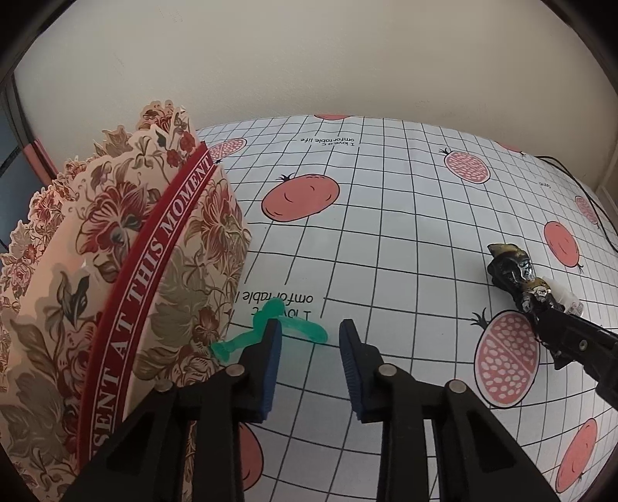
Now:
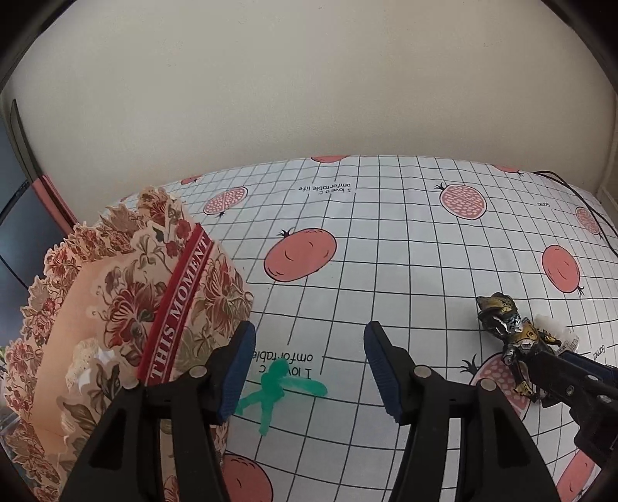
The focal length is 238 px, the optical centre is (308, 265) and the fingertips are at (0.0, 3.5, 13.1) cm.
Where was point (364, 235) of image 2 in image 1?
[368, 184]
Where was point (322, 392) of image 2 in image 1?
[323, 337]
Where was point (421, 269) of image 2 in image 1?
[427, 219]
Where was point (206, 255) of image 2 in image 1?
[208, 175]
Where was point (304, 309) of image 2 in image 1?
[304, 249]
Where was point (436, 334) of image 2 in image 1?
[445, 283]
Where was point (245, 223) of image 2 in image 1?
[243, 169]
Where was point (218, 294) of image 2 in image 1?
[216, 220]
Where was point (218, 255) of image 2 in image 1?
[221, 179]
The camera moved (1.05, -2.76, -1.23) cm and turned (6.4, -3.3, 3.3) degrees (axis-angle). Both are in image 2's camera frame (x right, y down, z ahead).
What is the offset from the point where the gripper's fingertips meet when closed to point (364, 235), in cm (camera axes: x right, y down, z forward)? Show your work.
Match in image 1: (368, 184)
Lens distortion: too large to triangulate
Depth ~ 22.4 cm
Right of the camera ~ 5.4 cm
Down from the camera ~ -2.9 cm
From the fingertips = (right, down, depth) - fingertips = (5.4, -2.9, 22.4) - (0.0, 3.5, 13.1) = (5.4, -6.4, 9.3) cm
Between the fingers? no
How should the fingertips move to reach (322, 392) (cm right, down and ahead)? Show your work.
Match in image 1: (323, 337)
Lens distortion: too large to triangulate
Depth ~ 14.3 cm
Right of the camera ~ 1.0 cm
Down from the camera ~ 8.5 cm
From the fingertips = (right, down, depth) - fingertips = (1.0, 8.5, 14.3) - (0.0, 3.5, 13.1) = (1.0, 5.0, 1.2) cm
Between the fingers? no
